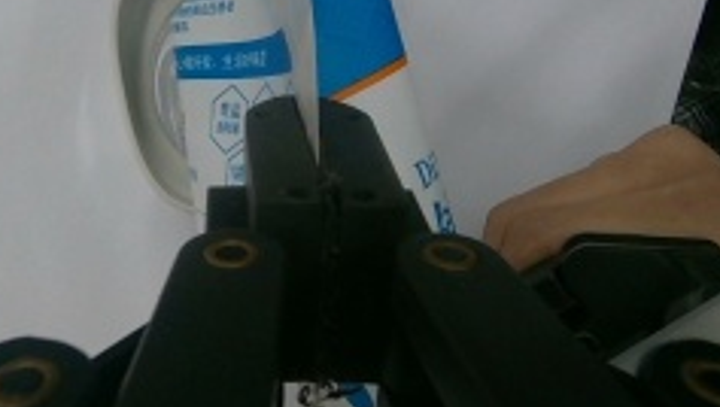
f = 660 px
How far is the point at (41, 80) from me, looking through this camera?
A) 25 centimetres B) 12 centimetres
A
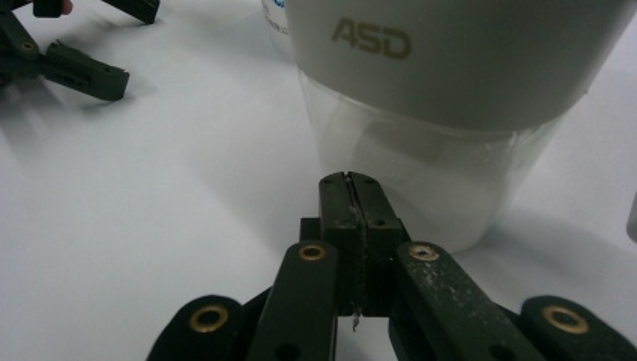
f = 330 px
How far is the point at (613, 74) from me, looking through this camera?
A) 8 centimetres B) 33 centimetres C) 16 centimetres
C
